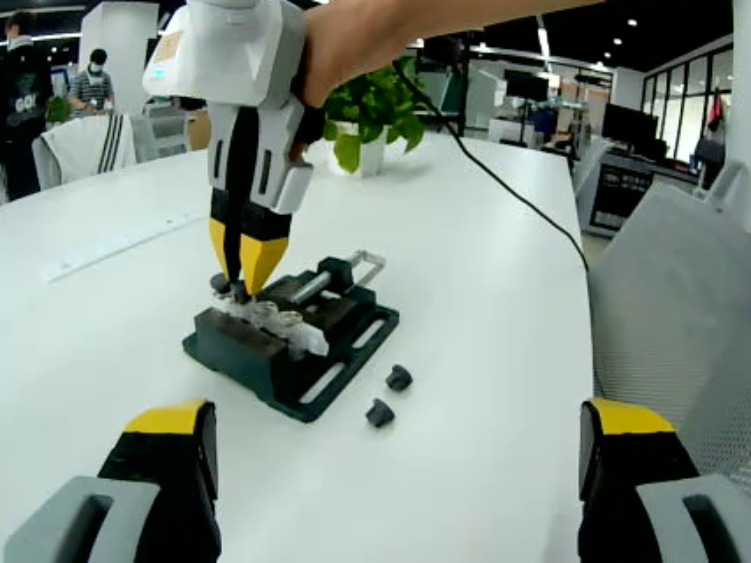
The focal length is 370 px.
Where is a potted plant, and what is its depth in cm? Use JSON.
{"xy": [368, 109], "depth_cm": 79.9}
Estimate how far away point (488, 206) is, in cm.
74.3
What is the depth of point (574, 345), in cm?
32.3
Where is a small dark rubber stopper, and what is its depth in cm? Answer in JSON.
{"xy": [380, 414], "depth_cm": 22.8}
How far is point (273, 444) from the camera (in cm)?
20.6
